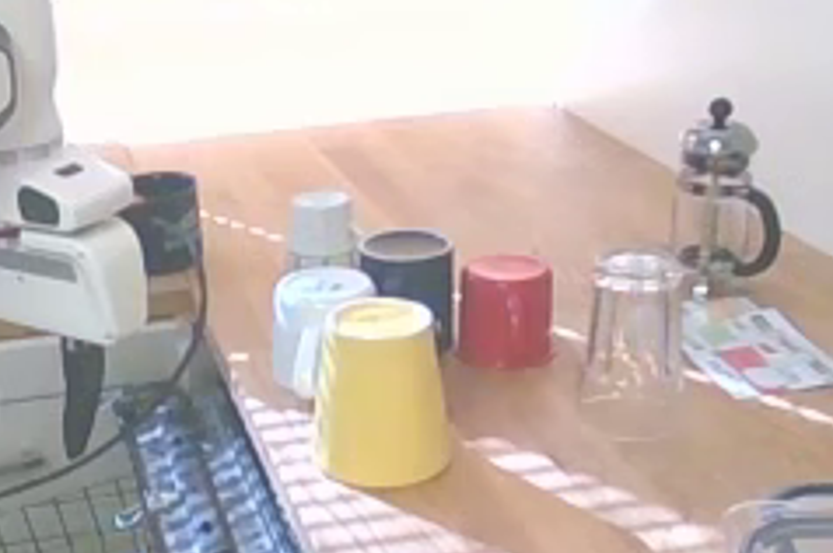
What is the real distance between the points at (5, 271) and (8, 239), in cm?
2.8
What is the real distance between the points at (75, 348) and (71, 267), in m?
0.060
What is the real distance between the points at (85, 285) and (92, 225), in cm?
3.8
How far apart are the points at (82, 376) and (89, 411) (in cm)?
3.4
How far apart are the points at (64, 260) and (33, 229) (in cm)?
2.9
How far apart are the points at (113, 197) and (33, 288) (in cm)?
8.6
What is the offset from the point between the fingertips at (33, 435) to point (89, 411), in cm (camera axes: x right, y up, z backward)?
4.4, 1.9, 3.5
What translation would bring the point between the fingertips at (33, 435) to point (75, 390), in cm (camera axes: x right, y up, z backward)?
3.7, 3.5, 5.8
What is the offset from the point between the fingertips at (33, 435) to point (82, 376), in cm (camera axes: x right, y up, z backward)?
4.2, 4.4, 5.8
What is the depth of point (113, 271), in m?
0.857
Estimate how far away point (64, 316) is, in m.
0.884
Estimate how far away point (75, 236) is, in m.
0.845
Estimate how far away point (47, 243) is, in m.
0.859
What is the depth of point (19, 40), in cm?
82.7
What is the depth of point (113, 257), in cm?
85.7
